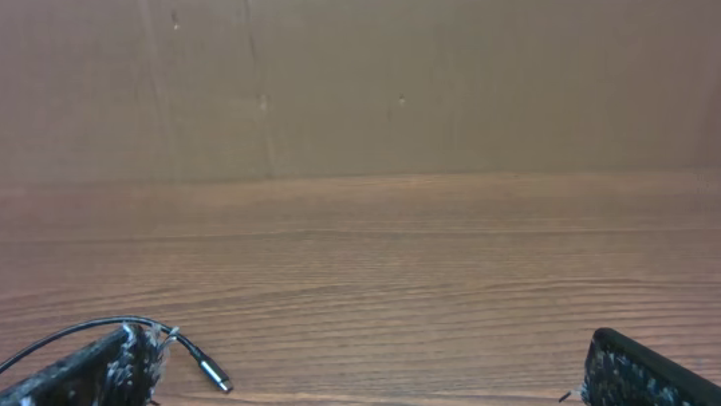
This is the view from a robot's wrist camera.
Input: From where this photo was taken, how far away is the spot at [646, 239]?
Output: 17.7in
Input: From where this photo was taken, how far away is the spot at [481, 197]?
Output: 21.9in
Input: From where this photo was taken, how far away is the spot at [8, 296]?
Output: 17.1in
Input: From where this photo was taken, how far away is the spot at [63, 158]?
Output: 26.1in
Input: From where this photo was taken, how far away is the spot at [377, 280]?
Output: 16.5in
